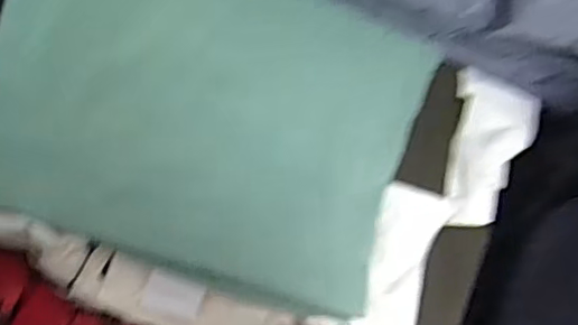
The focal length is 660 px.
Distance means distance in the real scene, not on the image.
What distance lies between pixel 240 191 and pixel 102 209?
0.117 meters

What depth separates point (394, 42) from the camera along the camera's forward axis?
60.2cm

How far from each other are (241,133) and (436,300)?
0.767 ft

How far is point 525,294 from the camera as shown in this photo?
651mm

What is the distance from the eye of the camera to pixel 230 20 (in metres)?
0.554

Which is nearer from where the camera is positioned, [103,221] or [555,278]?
[103,221]

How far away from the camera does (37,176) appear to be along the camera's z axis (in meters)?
0.499

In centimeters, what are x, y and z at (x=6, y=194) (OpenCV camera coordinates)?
(-21.9, 2.5, 48.7)

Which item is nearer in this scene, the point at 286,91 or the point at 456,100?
the point at 286,91

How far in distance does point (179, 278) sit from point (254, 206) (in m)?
0.088

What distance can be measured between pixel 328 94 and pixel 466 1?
0.143 m

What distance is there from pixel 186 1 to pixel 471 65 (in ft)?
0.899

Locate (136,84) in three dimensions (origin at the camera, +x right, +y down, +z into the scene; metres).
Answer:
(-0.126, -0.064, 0.535)

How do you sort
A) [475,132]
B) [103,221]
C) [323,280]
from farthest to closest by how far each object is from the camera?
[475,132]
[323,280]
[103,221]

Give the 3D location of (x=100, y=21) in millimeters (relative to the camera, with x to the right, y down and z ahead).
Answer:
(-152, -114, 520)

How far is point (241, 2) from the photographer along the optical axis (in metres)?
0.554

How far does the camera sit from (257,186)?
0.567m

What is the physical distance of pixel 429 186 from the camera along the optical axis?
2.105 ft

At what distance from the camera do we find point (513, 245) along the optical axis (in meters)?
0.678

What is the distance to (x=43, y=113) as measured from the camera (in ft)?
1.649

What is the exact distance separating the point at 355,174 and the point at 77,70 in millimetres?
254

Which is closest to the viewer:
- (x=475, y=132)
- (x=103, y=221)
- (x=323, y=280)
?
(x=103, y=221)

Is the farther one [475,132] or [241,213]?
[475,132]
